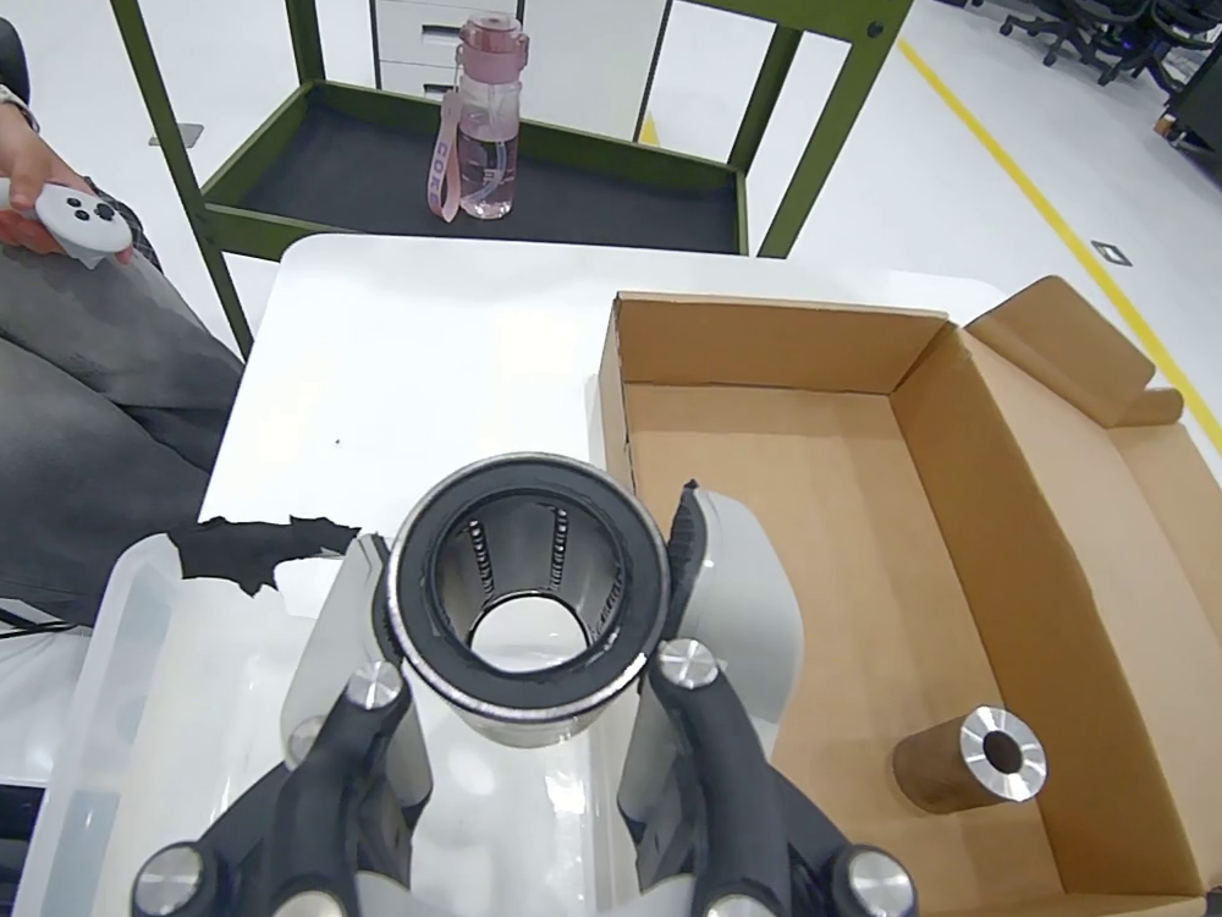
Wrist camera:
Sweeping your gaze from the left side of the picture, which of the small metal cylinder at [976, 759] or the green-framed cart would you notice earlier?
The green-framed cart.

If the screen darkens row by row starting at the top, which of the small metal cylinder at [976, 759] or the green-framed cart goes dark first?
The green-framed cart.

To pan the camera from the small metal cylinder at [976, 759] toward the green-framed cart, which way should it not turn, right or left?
Right.

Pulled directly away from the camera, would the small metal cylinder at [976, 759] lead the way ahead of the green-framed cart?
No.

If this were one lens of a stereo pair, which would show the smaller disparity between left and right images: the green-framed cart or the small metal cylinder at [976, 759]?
The green-framed cart.

